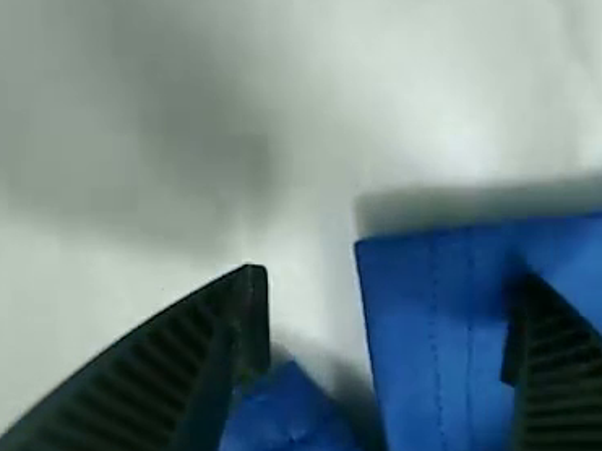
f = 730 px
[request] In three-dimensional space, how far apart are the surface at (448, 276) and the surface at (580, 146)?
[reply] Approx. 3.3cm
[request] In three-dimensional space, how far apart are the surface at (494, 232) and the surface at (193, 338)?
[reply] Approx. 5.9cm
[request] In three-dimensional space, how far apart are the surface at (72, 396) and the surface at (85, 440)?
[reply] Approx. 0.9cm
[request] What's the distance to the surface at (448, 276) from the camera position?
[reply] Approx. 13.7cm
